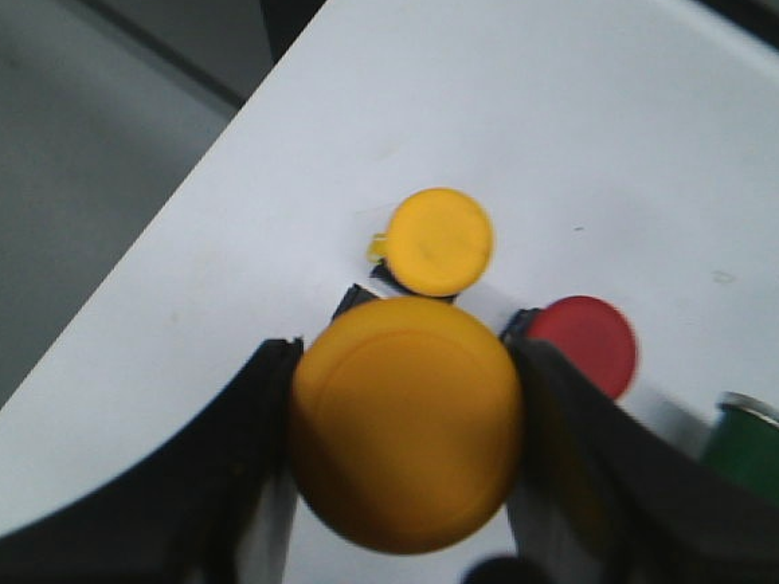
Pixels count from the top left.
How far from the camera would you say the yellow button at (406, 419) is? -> 103 millimetres.
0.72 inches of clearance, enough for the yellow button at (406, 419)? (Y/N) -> N
